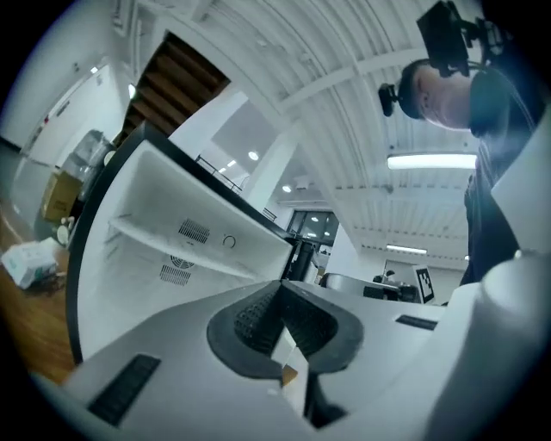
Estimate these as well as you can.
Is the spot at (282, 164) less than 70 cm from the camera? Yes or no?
No.
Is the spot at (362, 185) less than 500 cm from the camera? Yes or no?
Yes.
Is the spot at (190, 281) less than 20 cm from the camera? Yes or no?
No.
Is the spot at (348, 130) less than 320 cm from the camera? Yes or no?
Yes.
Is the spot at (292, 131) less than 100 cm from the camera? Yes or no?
No.
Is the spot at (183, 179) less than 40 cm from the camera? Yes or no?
Yes.
